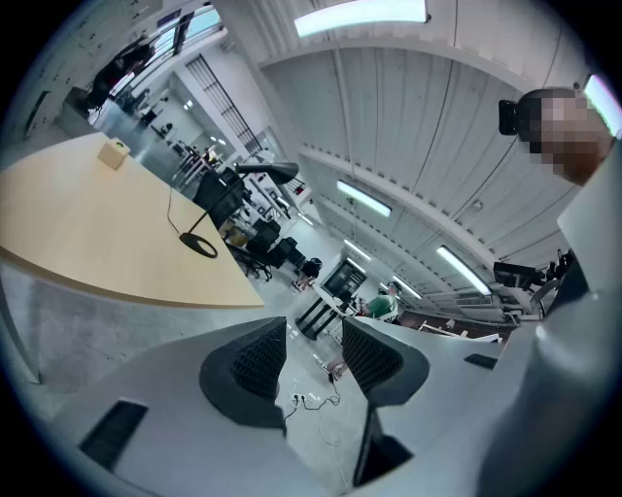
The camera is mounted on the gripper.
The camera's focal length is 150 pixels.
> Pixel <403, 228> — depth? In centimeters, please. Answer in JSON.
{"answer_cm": 284}
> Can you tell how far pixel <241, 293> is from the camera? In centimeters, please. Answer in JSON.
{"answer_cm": 58}
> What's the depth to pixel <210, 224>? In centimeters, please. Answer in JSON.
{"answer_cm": 92}
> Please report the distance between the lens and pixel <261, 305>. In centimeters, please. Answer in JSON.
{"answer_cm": 64}
